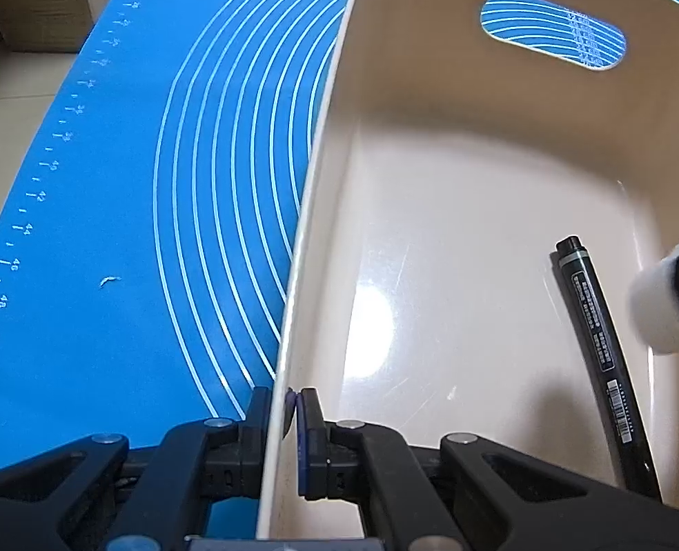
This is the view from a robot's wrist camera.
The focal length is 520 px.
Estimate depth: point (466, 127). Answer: Approx. 10.8in
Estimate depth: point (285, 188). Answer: Approx. 9.9in
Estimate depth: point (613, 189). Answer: Approx. 10.9in
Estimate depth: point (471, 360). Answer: Approx. 8.9in
